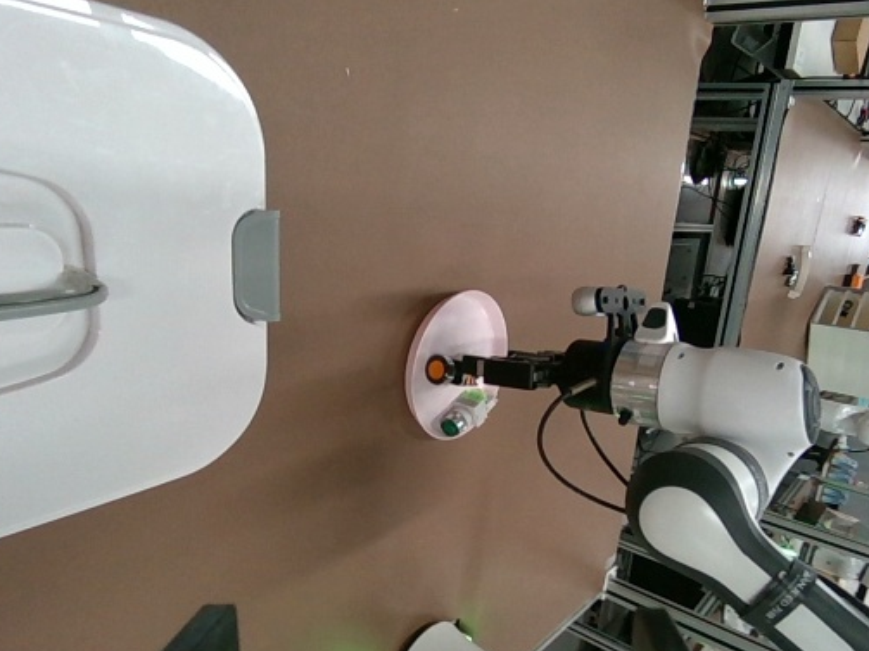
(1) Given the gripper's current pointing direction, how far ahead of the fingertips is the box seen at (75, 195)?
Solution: 149 millimeters
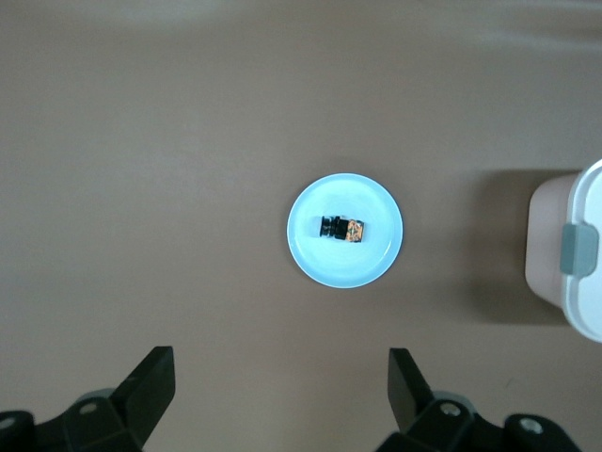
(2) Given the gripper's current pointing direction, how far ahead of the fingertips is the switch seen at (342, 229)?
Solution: 418 millimeters
